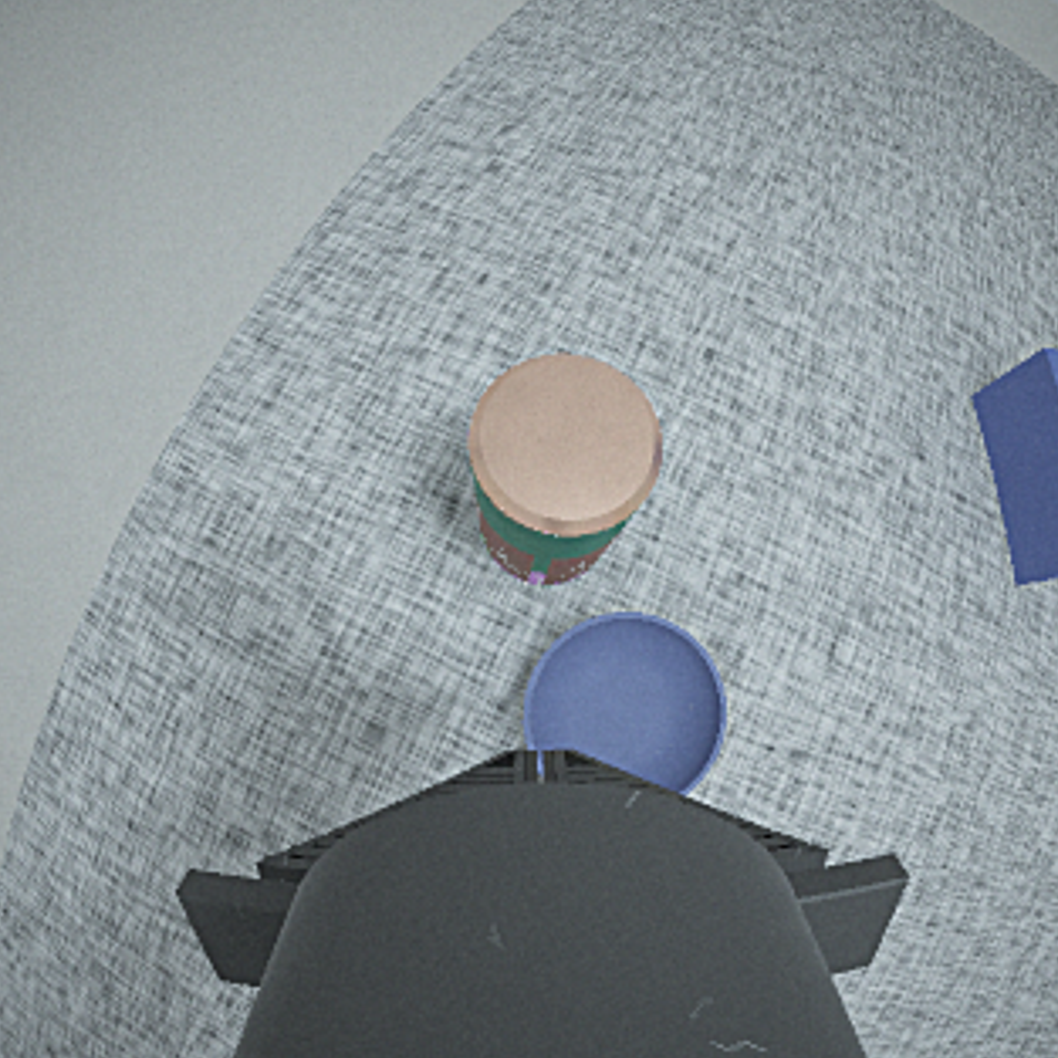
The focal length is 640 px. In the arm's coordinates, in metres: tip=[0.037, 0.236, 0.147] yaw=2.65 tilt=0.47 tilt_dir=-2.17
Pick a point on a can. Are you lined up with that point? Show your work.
Can: pixel (559, 464)
Where the gripper would land: (517, 710)
Gap right in the picture ≈ 0.012 m
Gap up in the picture ≈ 0.084 m
Picture right, in the arm's axes = (cos(yaw), sin(yaw)) = (cos(2.65), sin(2.65)) = (-0.882, 0.472)
Picture up, in the arm's axes = (-sin(yaw), cos(yaw)) = (-0.472, -0.882)
Move = gap right × picture right + gap up × picture up = 0.012 × (-0.882, 0.472) + 0.084 × (-0.472, -0.882) = (-0.050, -0.068) m
Target = tip + move = (0.037, 0.236) + (-0.050, -0.068) = (-0.013, 0.168) m
Length of the move = √((-0.050)² + (-0.068)²) = 0.084 m
Lined up (within 0.02 m)? 0.084 ≥ 0.02, so no
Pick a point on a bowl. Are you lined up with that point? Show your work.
Bowl: pixel (630, 698)
Where the gripper would land: (517, 710)
Gap right in the picture ≈ 0.055 m
Gap up in the picture ≈ 0.005 m
Picture right, in the arm's axes = (cos(yaw), sin(yaw)) = (cos(2.65), sin(2.65)) = (-0.882, 0.472)
Picture up, in the arm's axes = (-sin(yaw), cos(yaw)) = (-0.472, -0.882)
Move = gap right × picture right + gap up × picture up = 0.055 × (-0.882, 0.472) + 0.005 × (-0.472, -0.882) = (-0.051, 0.022) m
Target = tip + move = (0.037, 0.236) + (-0.051, 0.022) = (-0.014, 0.258) m
Length of the move = √((-0.051)² + 0.022²) = 0.056 m
Lined up (within 0.02 m)? 0.056 ≥ 0.02, so no
